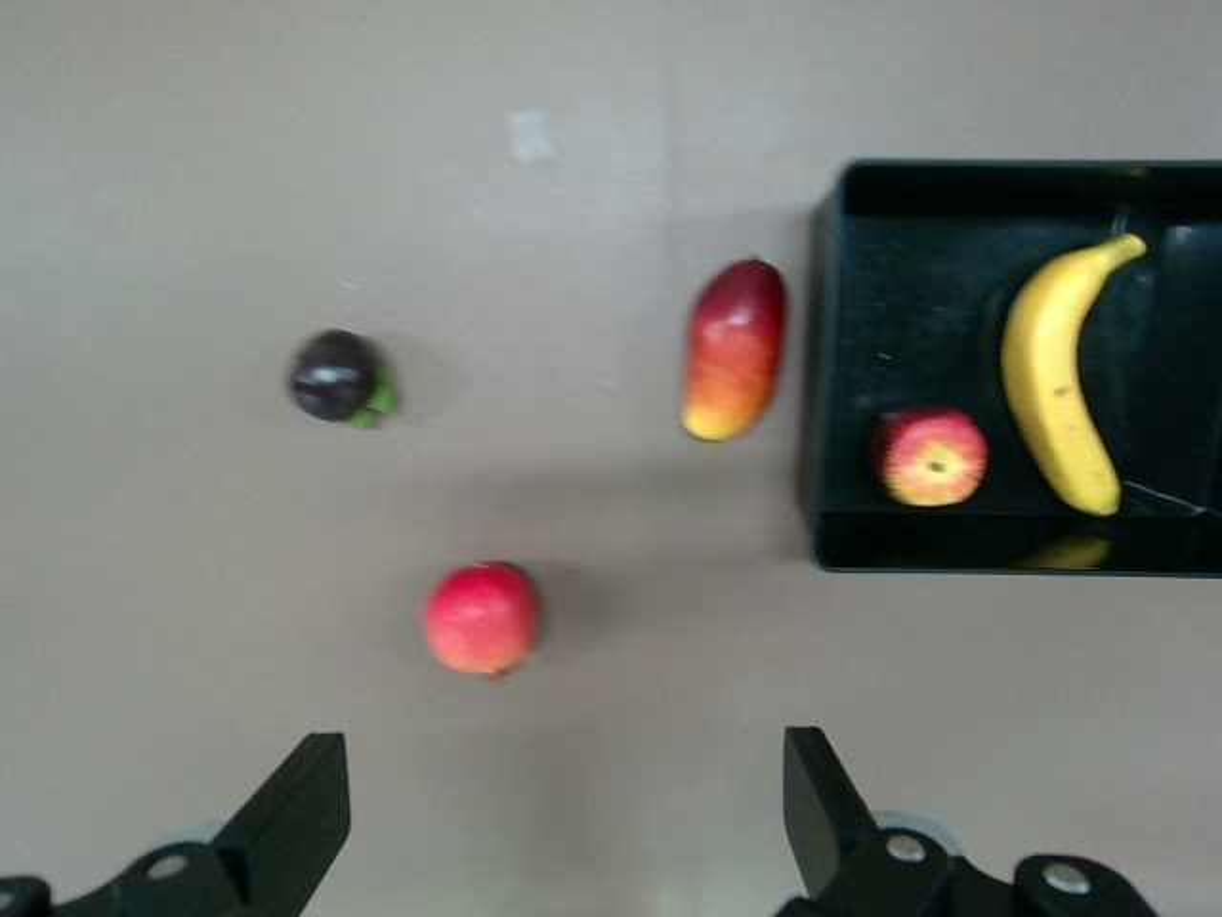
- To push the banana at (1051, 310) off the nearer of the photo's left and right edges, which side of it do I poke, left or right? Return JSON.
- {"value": "left"}
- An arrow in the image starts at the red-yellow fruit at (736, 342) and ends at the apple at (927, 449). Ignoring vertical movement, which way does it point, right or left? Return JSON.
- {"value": "right"}
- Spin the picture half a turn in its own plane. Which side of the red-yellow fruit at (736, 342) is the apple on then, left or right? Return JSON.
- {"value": "left"}
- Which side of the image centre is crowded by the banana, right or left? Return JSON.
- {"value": "right"}
